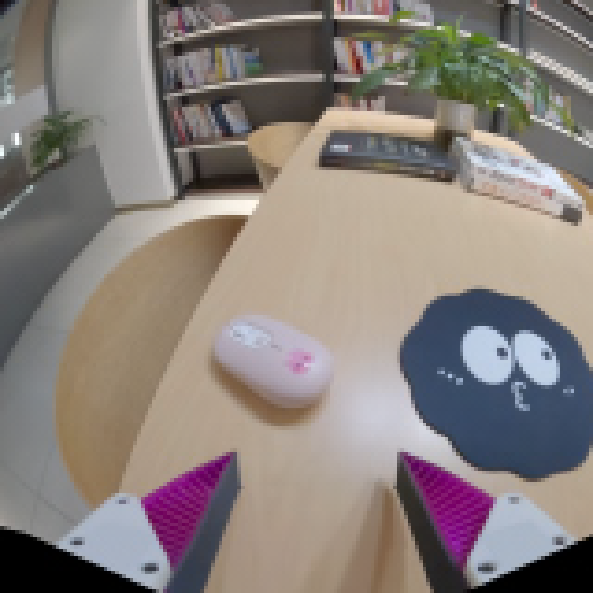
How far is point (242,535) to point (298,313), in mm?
197 millimeters

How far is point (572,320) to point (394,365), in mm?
245 millimeters

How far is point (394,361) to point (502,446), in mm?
115 millimeters

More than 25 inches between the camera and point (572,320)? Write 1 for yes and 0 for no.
0

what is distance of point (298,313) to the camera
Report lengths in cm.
30.2 centimeters

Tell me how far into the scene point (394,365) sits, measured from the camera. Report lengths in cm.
25.2 centimeters

